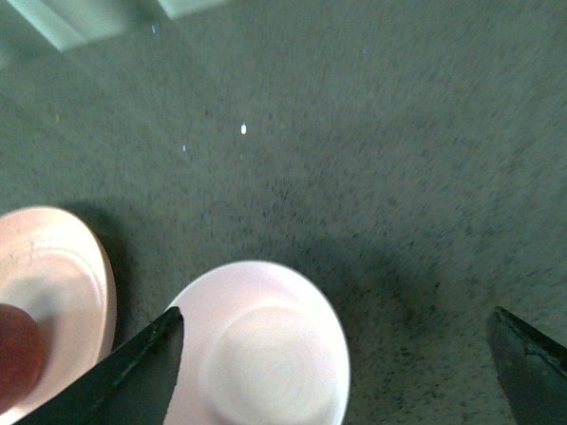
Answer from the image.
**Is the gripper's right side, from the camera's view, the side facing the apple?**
no

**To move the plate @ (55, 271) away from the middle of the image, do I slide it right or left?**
left

